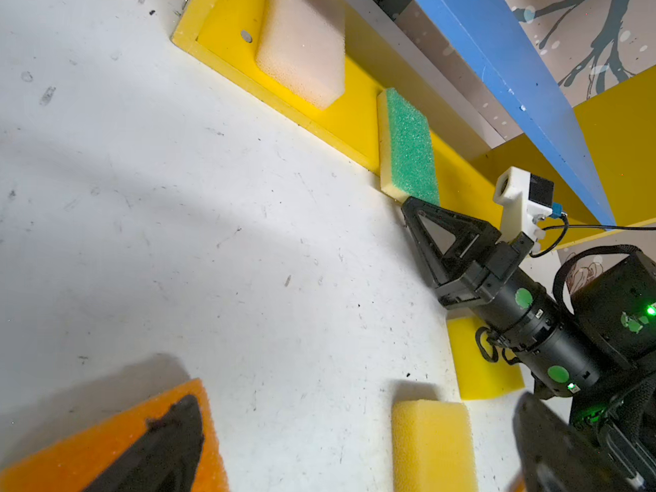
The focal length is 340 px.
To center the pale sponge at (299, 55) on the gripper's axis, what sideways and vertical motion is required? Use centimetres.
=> 4.0 to the left / 7.3 up
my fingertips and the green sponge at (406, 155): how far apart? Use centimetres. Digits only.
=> 27.7
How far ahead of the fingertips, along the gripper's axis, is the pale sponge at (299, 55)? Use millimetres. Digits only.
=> 227
